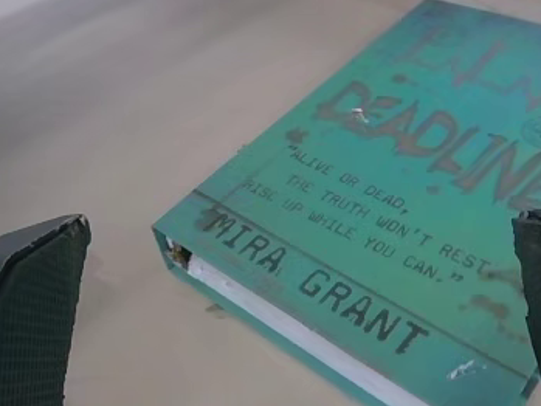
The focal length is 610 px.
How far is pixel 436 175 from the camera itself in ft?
0.879

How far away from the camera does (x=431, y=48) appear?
13.13 inches

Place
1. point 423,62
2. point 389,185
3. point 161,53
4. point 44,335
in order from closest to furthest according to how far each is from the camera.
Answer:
point 44,335
point 389,185
point 423,62
point 161,53

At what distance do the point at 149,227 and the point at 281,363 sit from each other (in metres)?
0.105

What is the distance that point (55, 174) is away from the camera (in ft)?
1.139

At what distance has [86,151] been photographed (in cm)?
35.7

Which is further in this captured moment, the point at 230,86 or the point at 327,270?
the point at 230,86

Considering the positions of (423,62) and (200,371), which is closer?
(200,371)

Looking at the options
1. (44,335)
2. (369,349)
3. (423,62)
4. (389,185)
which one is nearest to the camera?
(44,335)

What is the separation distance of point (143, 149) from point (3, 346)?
290 mm

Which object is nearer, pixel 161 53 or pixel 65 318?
pixel 65 318

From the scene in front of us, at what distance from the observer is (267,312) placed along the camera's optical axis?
0.799ft

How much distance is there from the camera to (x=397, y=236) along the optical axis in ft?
0.811

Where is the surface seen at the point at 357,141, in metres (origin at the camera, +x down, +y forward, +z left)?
(-0.029, 0.289, -0.041)

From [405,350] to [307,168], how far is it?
0.101m

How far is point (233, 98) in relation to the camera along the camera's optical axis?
0.375 meters

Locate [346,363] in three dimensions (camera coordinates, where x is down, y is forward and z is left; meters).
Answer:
(0.057, 0.222, -0.027)

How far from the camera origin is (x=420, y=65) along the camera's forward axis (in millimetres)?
325

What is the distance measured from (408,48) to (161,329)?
0.660ft

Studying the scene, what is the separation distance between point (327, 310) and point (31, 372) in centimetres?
16.0

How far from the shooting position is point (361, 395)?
0.232 m

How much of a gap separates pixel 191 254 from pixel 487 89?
0.553ft

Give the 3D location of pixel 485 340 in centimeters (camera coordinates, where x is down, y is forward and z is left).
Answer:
(4.7, 21.1, -7.3)
